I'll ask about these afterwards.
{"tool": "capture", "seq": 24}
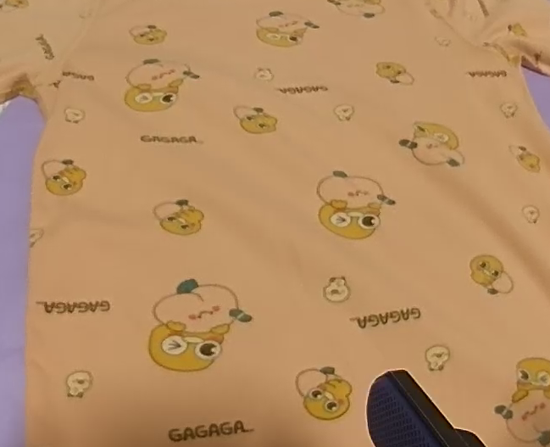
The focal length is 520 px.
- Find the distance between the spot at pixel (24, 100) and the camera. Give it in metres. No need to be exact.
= 0.31
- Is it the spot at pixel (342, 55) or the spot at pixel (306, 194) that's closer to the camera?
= spot at pixel (306, 194)
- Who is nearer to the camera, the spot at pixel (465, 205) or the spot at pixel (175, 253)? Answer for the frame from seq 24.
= spot at pixel (175, 253)
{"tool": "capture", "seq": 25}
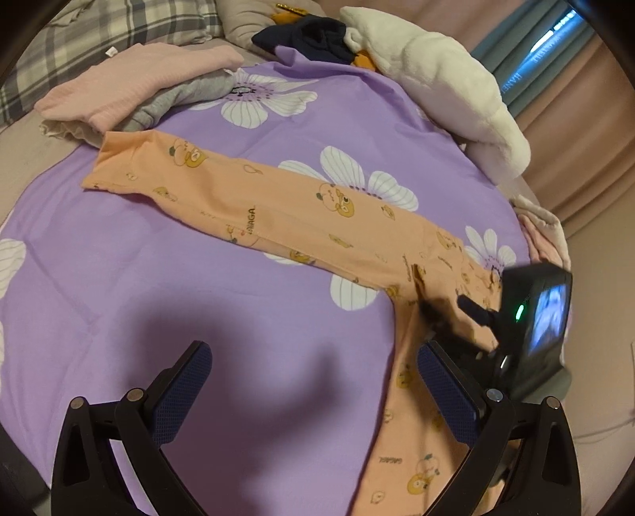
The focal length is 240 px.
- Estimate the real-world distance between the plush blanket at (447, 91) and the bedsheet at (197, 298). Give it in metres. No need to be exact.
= 0.54
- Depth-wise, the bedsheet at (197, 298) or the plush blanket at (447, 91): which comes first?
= bedsheet
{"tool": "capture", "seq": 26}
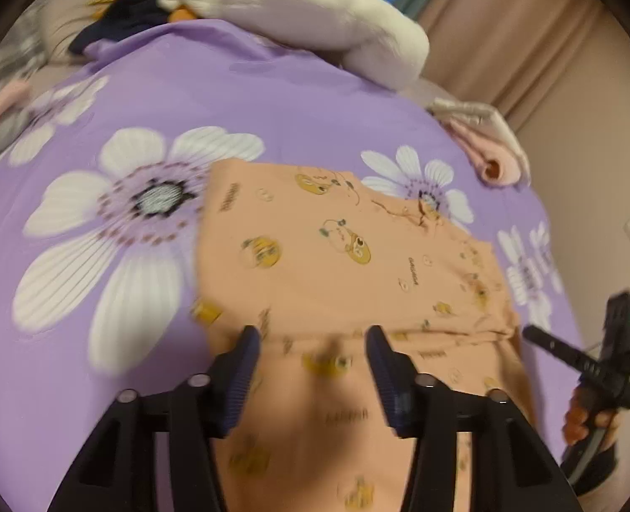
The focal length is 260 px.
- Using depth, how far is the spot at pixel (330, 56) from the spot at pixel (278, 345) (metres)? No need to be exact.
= 0.48
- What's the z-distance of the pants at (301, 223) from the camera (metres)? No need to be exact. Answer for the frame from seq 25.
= 0.22
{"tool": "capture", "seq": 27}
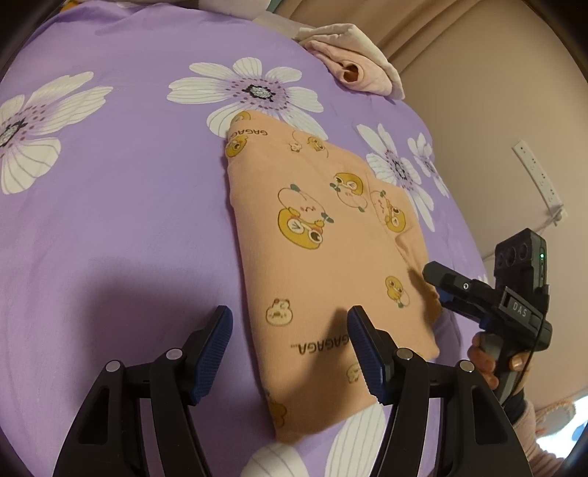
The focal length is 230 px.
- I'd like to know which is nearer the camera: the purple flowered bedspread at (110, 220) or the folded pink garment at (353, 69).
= purple flowered bedspread
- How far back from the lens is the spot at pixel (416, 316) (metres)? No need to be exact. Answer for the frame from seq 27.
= 0.16
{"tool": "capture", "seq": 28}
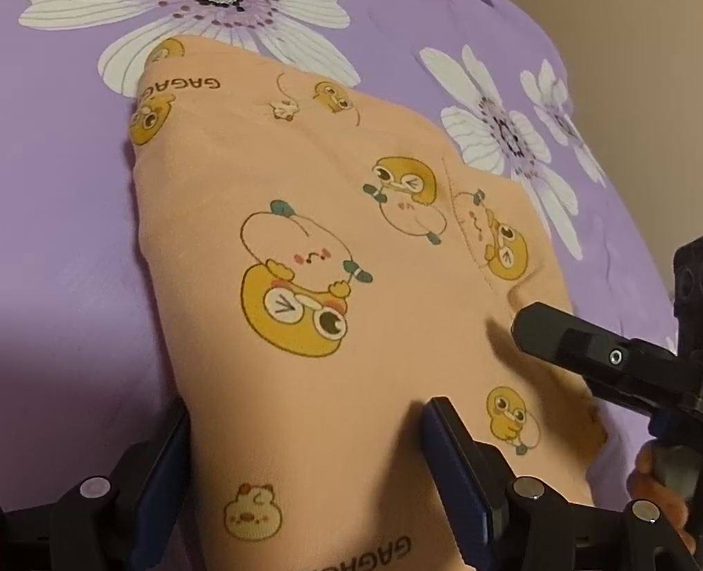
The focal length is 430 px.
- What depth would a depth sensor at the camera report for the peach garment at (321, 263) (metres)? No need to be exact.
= 0.12
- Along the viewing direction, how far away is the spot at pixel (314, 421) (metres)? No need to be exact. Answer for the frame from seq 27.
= 0.10
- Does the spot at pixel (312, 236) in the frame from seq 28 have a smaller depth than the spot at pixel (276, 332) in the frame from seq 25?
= yep
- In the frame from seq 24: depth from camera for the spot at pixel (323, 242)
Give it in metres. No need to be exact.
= 0.27
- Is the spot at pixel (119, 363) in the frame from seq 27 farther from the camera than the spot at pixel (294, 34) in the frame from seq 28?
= nope
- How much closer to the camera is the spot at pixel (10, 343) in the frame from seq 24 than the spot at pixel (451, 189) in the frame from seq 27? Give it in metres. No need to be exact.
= 0.67
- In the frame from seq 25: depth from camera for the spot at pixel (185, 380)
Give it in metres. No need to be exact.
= 0.08
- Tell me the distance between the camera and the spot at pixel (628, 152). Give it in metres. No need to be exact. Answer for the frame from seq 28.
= 0.89
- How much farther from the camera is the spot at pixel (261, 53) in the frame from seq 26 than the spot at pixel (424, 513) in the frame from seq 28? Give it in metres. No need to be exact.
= 0.21
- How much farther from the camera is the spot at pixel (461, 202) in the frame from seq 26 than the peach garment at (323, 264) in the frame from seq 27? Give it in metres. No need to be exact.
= 0.26
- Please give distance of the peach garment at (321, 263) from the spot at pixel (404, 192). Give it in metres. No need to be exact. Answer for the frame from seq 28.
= 0.08
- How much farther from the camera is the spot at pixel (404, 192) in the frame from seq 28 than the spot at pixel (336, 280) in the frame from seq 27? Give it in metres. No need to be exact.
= 0.05
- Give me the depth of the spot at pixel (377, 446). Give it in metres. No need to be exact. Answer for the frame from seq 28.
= 0.11
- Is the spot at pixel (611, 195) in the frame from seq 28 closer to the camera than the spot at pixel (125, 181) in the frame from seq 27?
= nope
